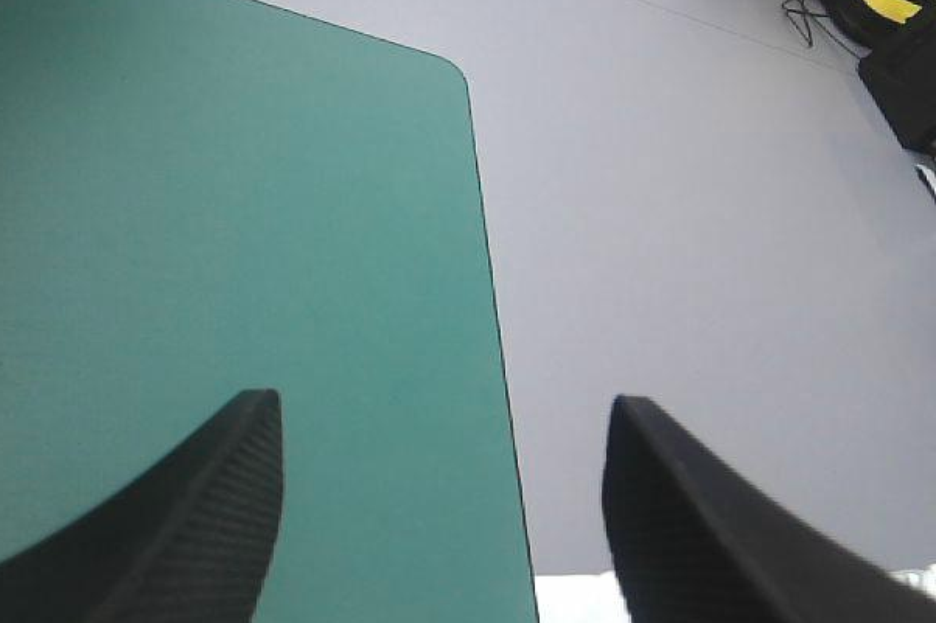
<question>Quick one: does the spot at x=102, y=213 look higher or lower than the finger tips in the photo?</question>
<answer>The spot at x=102, y=213 is higher in the photo.</answer>
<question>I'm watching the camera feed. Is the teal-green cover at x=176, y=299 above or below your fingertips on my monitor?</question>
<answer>The teal-green cover at x=176, y=299 appears above the fingertips in the photo.</answer>
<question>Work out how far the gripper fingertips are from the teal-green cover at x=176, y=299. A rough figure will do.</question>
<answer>Something like 427 millimeters.</answer>
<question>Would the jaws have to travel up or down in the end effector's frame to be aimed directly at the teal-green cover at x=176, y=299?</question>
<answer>It's down.</answer>
